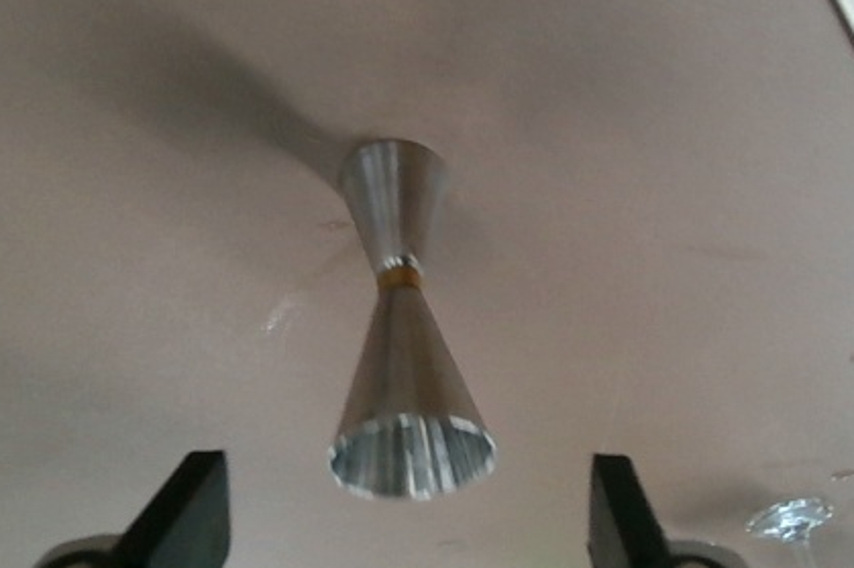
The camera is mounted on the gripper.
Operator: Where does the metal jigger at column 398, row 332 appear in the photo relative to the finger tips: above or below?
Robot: Above
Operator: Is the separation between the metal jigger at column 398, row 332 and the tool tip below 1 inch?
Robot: No
